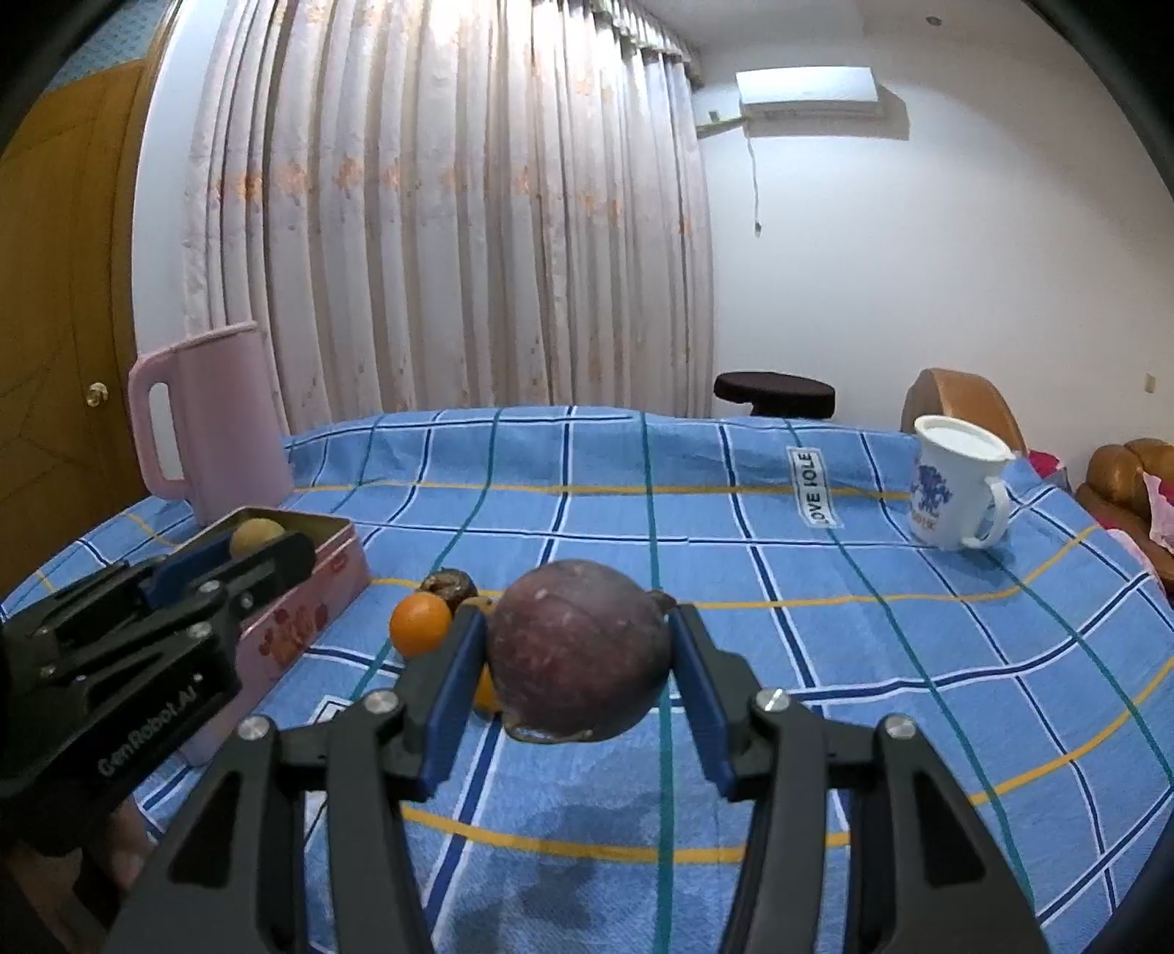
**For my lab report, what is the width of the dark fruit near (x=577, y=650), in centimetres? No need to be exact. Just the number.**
4

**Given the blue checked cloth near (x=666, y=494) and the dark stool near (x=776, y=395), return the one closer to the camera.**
blue checked cloth

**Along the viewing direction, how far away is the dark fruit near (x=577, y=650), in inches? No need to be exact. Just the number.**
4

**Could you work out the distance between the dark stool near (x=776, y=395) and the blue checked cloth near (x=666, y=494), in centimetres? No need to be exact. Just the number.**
175

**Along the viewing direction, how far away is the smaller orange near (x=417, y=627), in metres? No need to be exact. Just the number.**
0.22

